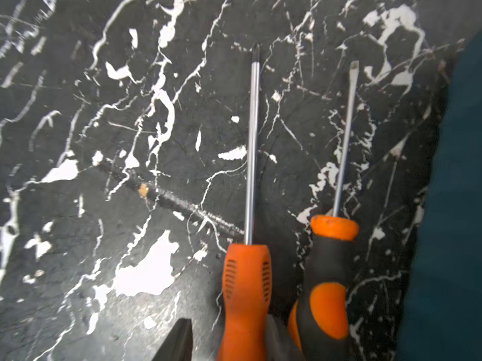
> I need to point straight at the long screwdriver located at (317, 326). How much left/right, how much up/down?
A. left by 3.6 centimetres, up by 0.4 centimetres
B. right by 3.6 centimetres, up by 0.4 centimetres
B.
